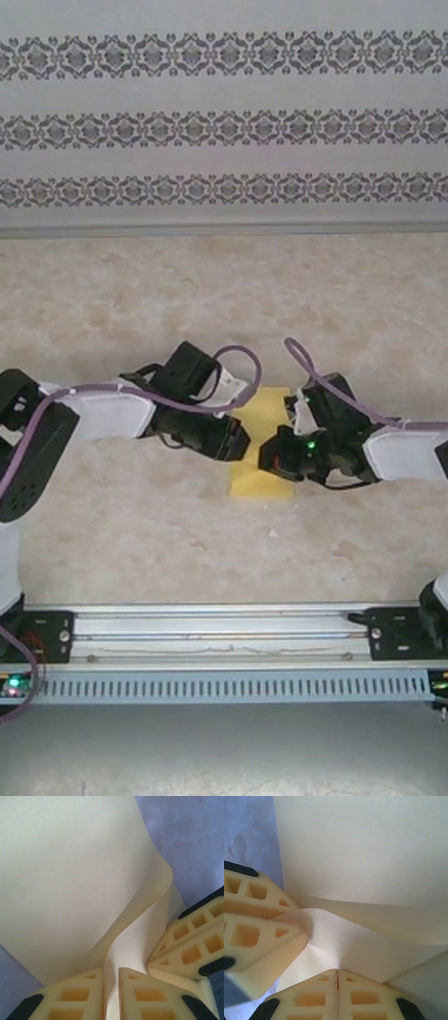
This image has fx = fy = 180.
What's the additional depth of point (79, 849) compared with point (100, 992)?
2.2 centimetres.
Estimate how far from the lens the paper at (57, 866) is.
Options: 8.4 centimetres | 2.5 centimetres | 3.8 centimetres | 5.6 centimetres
8.4 centimetres
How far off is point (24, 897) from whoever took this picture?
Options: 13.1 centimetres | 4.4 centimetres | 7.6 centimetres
7.6 centimetres
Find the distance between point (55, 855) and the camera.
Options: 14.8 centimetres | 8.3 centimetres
8.3 centimetres
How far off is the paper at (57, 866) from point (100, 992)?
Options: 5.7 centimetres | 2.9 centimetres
5.7 centimetres
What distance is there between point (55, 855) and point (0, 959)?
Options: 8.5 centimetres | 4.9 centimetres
4.9 centimetres
